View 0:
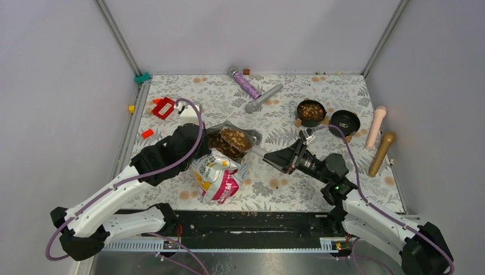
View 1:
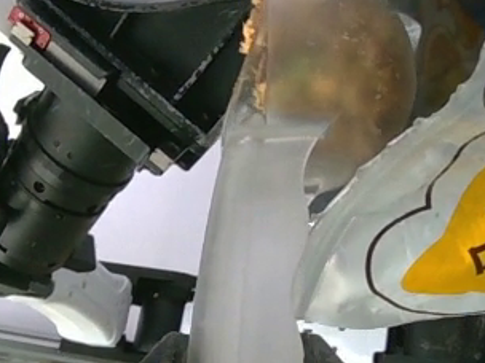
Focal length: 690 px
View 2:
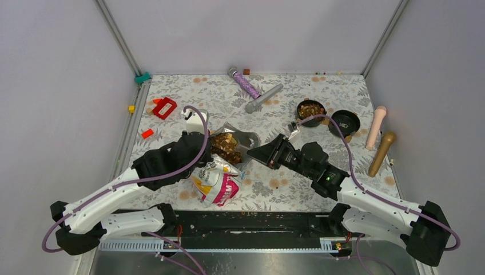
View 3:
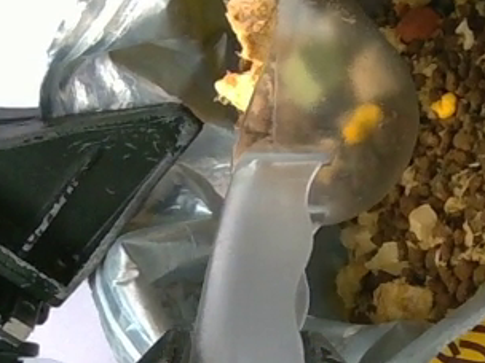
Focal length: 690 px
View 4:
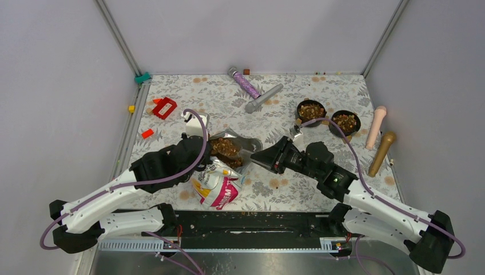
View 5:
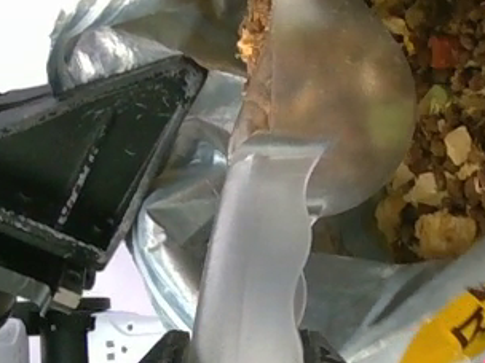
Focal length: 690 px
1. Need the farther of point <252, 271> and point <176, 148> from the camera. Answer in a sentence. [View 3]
Point <176, 148> is deeper.
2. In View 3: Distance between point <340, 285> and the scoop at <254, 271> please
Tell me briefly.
Looks like 18.9 cm.
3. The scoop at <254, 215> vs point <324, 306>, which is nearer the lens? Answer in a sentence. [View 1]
It looks like the scoop at <254, 215> is nearer.
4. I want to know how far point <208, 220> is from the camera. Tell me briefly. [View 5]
Estimated at 25.2 cm.
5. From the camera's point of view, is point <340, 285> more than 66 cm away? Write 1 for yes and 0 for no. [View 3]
0
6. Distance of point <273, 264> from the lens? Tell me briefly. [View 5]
Maybe 14.5 cm.
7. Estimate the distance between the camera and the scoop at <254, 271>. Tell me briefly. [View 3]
Around 13.6 cm.
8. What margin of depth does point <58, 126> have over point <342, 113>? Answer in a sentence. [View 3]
Point <58, 126> is 7.9 cm farther back.
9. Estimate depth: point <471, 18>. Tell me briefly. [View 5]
Around 29.7 cm.
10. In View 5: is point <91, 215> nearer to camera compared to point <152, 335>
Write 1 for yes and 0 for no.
1
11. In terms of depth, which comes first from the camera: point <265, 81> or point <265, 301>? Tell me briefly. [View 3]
Should be point <265, 301>.
